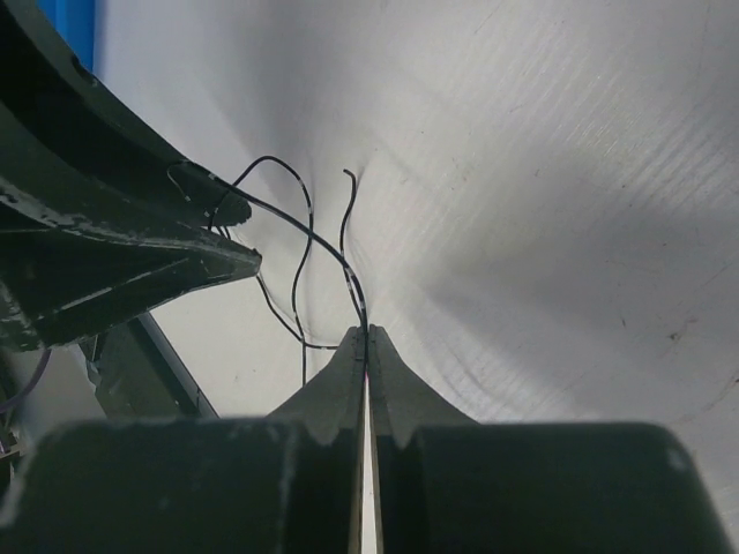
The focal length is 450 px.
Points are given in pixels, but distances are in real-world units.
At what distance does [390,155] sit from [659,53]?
0.285ft

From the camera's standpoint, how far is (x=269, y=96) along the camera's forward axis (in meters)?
0.20

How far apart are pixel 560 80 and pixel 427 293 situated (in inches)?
3.27

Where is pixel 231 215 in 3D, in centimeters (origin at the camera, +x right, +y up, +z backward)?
(-5.8, 2.8, -19.2)

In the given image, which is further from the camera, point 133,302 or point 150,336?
point 150,336

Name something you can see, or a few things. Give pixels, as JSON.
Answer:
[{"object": "cable", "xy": [342, 238]}]

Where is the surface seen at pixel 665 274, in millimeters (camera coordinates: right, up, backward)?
(80, 2, -120)

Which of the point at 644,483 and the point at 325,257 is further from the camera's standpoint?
the point at 325,257

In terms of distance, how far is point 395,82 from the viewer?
0.526ft

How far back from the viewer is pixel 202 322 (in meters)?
0.28

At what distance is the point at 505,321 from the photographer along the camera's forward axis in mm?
154

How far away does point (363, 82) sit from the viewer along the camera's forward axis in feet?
0.55

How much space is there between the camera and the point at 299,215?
0.21 meters

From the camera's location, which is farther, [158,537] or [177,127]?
[177,127]

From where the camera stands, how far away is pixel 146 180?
0.16 m

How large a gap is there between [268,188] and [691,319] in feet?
0.57

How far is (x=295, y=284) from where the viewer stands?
21.9cm
